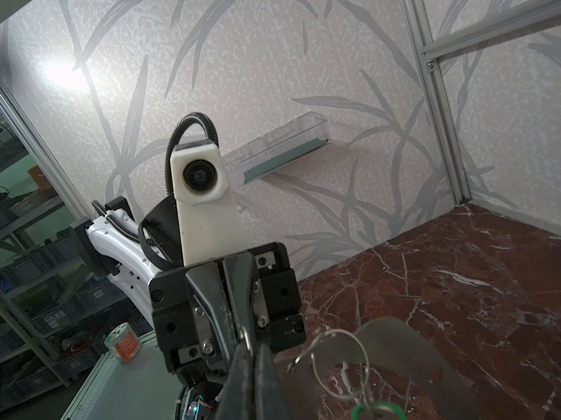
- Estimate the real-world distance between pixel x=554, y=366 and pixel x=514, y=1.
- About 53.9 cm
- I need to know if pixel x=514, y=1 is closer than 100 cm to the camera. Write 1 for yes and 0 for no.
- 1
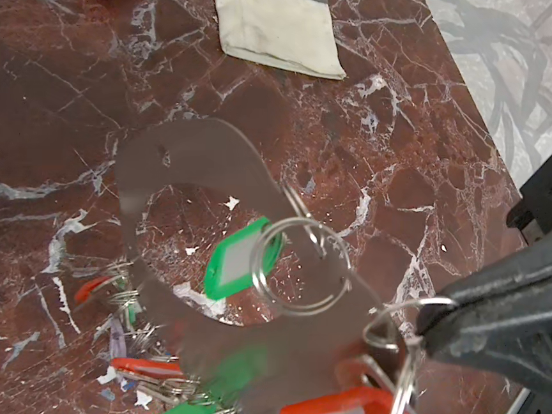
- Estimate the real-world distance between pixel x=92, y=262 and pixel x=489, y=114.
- About 54.9 cm
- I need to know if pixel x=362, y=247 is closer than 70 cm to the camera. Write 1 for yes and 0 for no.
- 1
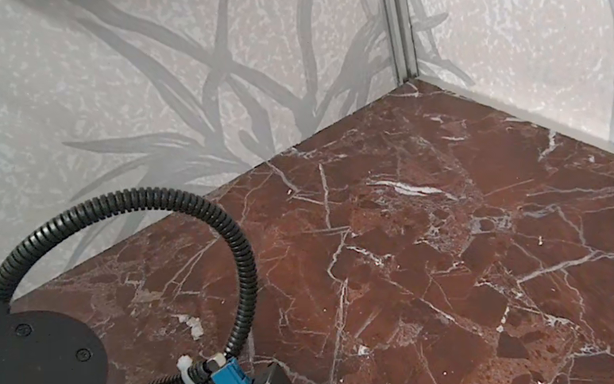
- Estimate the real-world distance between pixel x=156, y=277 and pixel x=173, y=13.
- About 32.5 cm
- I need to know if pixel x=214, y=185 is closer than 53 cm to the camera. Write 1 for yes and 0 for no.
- 0
